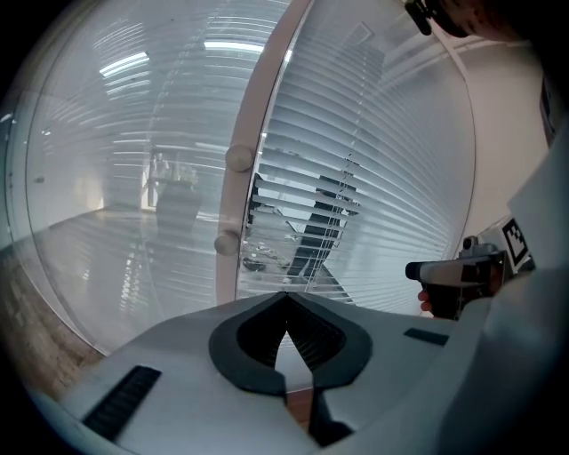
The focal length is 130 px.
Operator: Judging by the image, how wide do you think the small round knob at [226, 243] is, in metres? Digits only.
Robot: 0.033
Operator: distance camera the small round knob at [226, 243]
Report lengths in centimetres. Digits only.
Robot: 17.2
